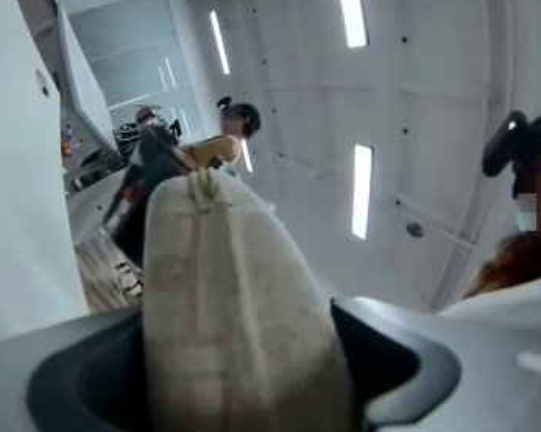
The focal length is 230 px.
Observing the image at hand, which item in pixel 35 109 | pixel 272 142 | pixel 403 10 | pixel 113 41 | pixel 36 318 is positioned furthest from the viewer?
pixel 272 142

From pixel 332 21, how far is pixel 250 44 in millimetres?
1960

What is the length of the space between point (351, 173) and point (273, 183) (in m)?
2.419

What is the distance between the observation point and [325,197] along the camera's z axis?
431.4 cm

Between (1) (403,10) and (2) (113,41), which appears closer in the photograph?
(1) (403,10)

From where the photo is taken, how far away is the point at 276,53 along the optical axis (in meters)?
3.510

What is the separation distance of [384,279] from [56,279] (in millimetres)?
3918

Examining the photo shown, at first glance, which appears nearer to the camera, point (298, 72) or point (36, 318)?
point (36, 318)

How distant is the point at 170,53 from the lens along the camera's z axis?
3.629 m

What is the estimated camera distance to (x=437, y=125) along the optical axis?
208.7 centimetres

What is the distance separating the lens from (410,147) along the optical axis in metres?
2.465

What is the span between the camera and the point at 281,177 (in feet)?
17.543

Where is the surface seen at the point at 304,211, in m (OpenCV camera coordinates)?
(0.765, -0.099, 5.247)

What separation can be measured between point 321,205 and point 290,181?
964 millimetres

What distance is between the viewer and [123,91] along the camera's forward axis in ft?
11.350

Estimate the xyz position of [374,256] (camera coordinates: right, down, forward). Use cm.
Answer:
(172.6, 68.7, 380.4)

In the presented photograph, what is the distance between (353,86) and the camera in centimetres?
269.5

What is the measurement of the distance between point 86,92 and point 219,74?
4.401 metres

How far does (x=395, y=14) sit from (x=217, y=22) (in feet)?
9.427

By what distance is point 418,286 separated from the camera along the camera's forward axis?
311.8 centimetres

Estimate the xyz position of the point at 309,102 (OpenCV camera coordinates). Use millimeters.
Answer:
(659, -1817, 3518)

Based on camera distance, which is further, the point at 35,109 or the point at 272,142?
the point at 272,142

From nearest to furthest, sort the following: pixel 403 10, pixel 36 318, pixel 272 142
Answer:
pixel 36 318, pixel 403 10, pixel 272 142
